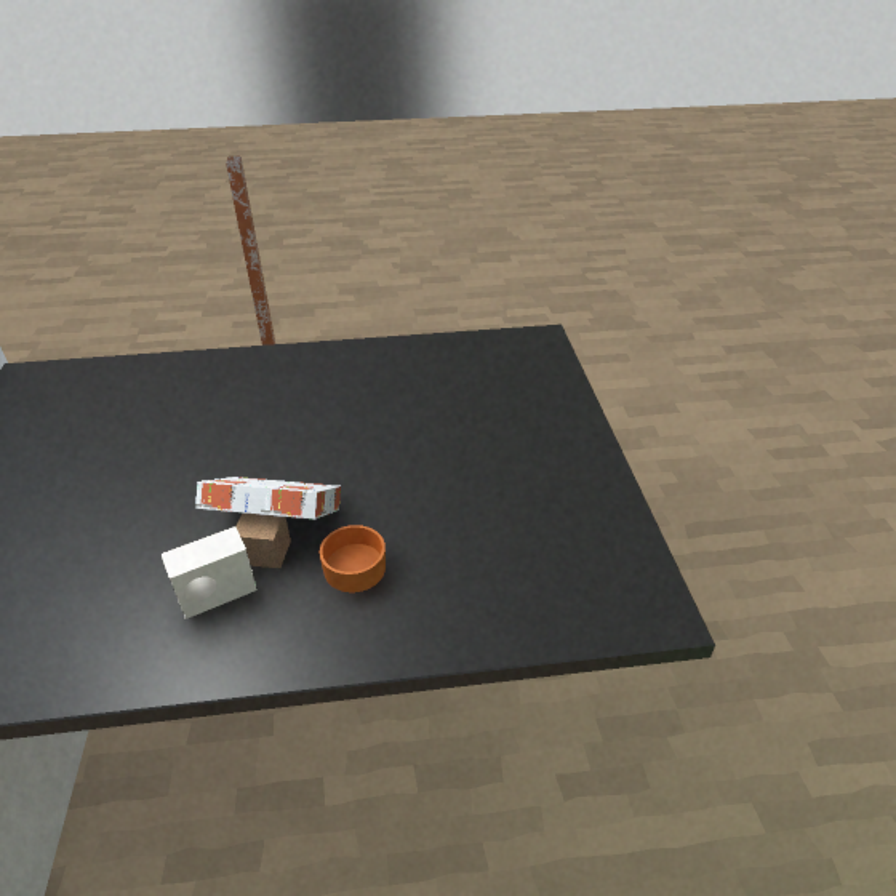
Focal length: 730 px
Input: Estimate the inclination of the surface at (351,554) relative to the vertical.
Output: Approximately 89 deg
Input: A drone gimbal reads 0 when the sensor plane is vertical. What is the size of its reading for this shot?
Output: Approximately 40 deg
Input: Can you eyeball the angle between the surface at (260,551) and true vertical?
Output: Approximately 0 deg
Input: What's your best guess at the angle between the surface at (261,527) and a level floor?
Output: Approximately 0 deg
